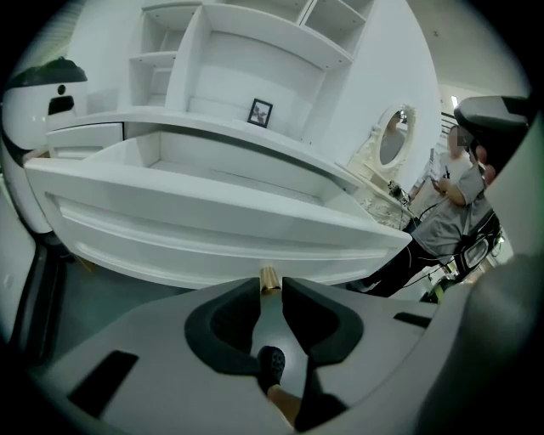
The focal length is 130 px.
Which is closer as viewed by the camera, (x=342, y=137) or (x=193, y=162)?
(x=193, y=162)

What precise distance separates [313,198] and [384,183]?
43.27 inches

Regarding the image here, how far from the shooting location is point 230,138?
0.962 feet

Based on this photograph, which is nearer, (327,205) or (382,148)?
(327,205)

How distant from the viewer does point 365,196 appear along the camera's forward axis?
70.0 cm

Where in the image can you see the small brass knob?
(269, 276)

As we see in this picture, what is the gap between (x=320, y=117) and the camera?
58.5cm

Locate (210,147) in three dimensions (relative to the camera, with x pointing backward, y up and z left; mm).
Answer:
(-298, 182, 165)

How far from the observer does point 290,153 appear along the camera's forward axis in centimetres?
25.0

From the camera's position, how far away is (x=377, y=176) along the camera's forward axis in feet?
3.042

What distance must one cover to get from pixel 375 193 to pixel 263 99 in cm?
85.6

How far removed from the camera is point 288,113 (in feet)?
2.182

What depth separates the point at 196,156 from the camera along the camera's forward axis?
1.002 feet

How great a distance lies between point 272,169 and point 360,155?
3.203 feet

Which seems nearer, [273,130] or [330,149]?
[273,130]

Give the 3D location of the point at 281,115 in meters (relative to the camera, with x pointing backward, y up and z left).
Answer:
(-0.666, 0.616, -0.054)

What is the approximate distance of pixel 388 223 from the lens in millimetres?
898

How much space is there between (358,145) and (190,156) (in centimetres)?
117.4
